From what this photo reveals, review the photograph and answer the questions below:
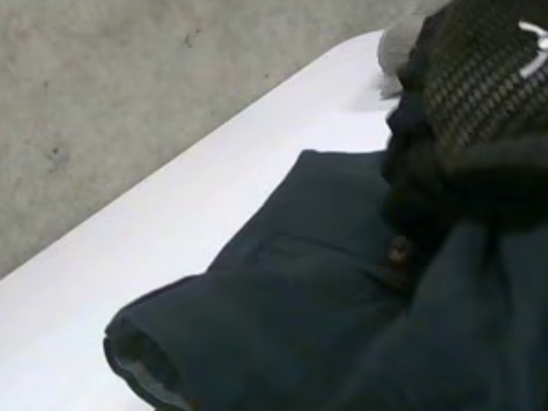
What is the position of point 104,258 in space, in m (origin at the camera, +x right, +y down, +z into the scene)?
(-0.144, 0.044, 0.628)

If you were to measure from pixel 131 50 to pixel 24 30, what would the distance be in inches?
4.65

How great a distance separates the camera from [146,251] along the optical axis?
60.2 cm

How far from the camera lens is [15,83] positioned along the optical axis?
2.299 feet

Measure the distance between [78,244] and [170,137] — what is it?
0.178 m

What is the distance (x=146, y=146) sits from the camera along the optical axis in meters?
0.797

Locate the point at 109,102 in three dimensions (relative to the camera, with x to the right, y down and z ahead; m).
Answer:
(-0.174, -0.110, 0.764)

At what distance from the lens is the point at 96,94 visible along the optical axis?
755 mm

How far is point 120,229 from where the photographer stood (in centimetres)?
67.9

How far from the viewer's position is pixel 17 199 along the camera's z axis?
2.335ft

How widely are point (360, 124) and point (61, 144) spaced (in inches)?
12.09

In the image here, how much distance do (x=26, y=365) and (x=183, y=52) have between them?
0.425 m

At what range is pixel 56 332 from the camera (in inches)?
21.08

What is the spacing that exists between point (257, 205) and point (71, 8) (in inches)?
12.49

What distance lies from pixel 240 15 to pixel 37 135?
292mm

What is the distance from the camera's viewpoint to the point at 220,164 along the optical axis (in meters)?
0.717

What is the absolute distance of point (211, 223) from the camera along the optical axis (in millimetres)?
591

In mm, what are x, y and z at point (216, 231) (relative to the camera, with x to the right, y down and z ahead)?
(-44, 19, 571)
